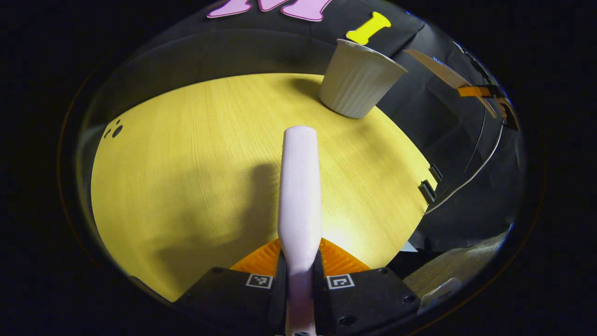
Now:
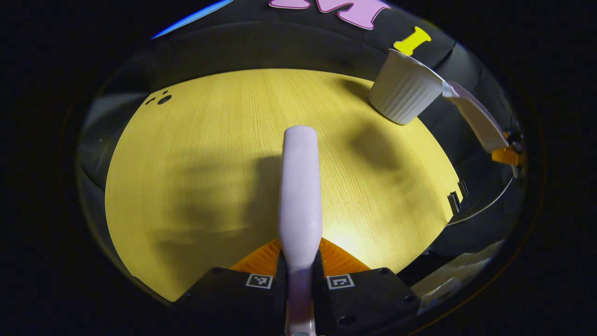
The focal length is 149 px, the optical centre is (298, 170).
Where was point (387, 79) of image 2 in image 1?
[337, 71]
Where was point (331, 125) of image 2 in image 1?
[271, 133]
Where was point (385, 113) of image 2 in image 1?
[338, 108]
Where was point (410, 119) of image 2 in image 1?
[366, 111]
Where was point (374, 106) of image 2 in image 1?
[325, 103]
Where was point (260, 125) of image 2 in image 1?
[199, 146]
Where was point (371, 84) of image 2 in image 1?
[321, 78]
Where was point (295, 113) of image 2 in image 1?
[233, 126]
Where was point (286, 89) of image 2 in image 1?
[227, 100]
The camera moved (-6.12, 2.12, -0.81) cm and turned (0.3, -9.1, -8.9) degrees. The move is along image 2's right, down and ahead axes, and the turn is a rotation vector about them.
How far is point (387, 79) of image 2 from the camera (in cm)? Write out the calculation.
In image 1: (337, 71)
Lens distortion: too large to triangulate
Estimated depth: about 27.5 cm
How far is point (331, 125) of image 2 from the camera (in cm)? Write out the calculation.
In image 1: (271, 133)
Lens distortion: too large to triangulate
Estimated depth: about 28.6 cm
